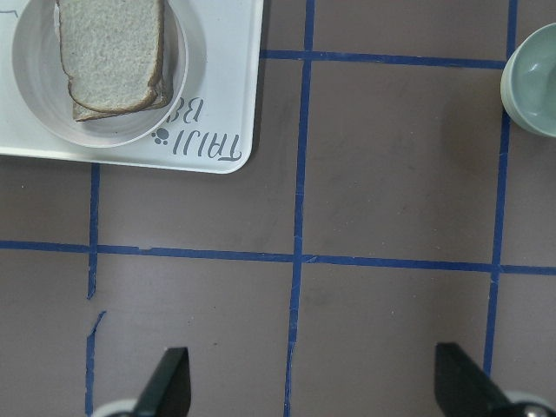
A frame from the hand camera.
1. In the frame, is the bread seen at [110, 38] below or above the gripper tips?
above
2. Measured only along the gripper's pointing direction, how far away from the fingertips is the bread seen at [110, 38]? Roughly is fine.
0.28 meters
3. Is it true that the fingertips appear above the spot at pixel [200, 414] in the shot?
yes
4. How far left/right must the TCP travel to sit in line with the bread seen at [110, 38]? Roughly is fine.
left by 0.19 meters
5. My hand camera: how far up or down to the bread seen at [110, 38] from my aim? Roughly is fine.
up by 0.21 meters
